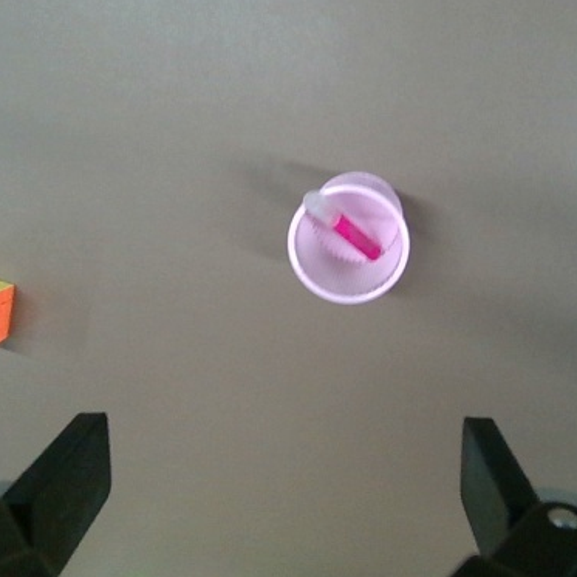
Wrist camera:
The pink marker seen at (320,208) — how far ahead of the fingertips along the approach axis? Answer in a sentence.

The approach depth from the fingertips to the pink marker seen at (320,208) is about 0.270 m.

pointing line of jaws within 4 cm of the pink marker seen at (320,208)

no

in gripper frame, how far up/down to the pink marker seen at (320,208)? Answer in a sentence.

In the gripper's frame, the vertical correction needed to align with the pink marker seen at (320,208) is 0.052 m up.

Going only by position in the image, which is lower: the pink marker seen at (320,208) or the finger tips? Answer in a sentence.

In the image, the finger tips appear lower than the pink marker seen at (320,208).

